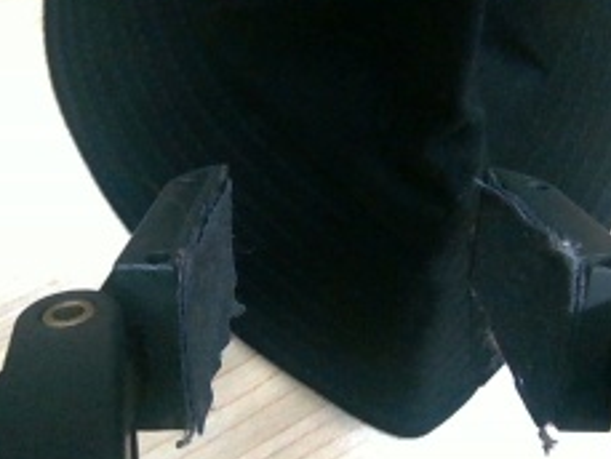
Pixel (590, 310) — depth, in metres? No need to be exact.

approximately 0.08 m

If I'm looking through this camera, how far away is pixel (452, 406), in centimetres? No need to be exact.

approximately 18 cm

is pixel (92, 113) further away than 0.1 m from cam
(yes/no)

yes

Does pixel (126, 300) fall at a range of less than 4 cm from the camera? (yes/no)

no

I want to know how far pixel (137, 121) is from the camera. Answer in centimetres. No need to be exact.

approximately 21 cm

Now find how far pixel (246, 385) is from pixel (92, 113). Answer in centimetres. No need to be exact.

approximately 11 cm

